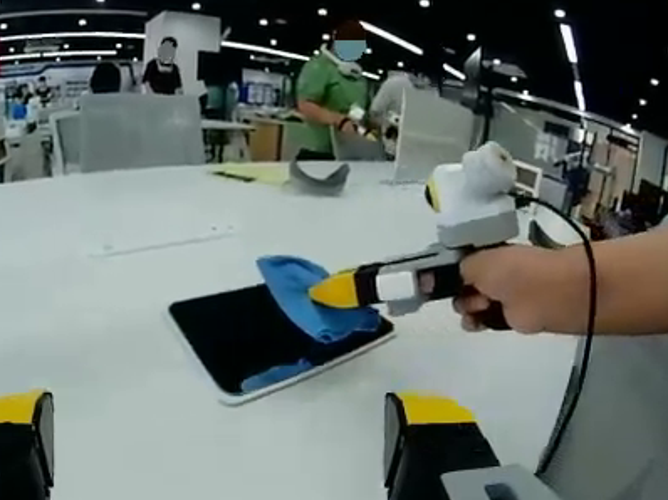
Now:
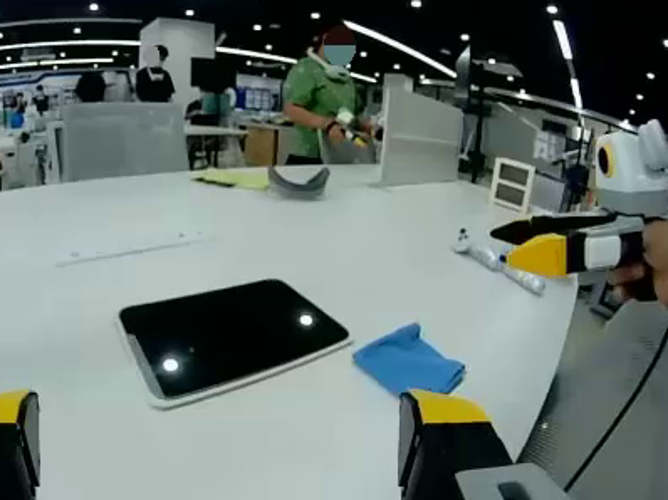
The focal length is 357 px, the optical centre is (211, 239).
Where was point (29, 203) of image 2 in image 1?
[44, 195]
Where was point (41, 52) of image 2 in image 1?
[44, 44]
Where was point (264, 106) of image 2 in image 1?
[266, 101]
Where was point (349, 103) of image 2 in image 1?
[361, 99]
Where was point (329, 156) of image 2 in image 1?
[341, 152]
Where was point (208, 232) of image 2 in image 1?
[236, 226]
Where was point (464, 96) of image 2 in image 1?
[472, 96]
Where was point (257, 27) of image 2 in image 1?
[263, 22]
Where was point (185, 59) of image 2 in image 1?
[192, 52]
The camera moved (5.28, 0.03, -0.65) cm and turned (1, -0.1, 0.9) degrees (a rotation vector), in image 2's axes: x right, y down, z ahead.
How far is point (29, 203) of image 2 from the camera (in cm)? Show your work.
In image 1: (44, 195)
Lens distortion: too large to triangulate
Estimated depth: about 84.0 cm
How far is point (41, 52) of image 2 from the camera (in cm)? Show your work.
In image 1: (44, 44)
Lens distortion: too large to triangulate
Estimated depth: about 562.5 cm
